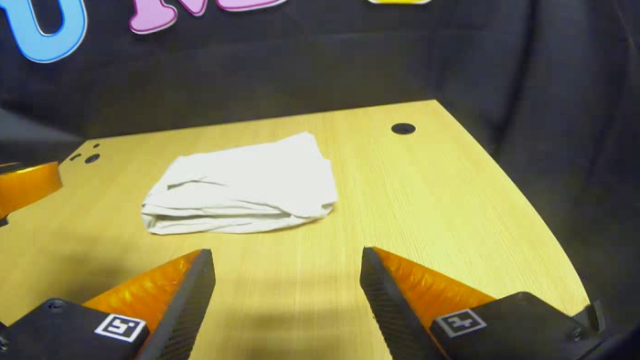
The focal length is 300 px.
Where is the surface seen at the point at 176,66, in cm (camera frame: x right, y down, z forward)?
(-33.8, -29.6, 57.9)

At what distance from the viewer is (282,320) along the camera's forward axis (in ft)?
1.021

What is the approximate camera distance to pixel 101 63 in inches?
20.75

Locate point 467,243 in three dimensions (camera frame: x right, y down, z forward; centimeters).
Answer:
(20.8, 10.9, 36.9)

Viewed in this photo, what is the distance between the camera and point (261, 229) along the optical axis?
0.434 metres

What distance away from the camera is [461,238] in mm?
378

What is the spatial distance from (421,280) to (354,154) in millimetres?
477

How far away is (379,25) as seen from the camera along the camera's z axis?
0.554 metres

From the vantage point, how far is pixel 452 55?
63.2 cm

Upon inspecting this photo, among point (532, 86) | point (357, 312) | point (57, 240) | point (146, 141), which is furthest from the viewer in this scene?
point (146, 141)

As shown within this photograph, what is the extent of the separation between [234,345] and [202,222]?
24.1 cm

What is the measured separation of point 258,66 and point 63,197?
620 mm

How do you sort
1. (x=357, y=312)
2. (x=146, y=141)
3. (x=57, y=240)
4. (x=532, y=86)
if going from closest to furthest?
1. (x=357, y=312)
2. (x=57, y=240)
3. (x=532, y=86)
4. (x=146, y=141)

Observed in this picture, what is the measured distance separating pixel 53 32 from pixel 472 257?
1.021m

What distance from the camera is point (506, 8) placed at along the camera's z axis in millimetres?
507

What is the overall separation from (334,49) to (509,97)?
0.513 m

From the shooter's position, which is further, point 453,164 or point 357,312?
point 453,164

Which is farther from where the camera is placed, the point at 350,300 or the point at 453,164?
the point at 453,164

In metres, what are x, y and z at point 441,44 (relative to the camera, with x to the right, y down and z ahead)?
(0.313, -0.359, 0.606)

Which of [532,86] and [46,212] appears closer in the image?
[46,212]

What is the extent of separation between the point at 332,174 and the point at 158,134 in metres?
0.540

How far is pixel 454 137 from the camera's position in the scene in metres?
0.591

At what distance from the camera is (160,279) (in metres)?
0.116
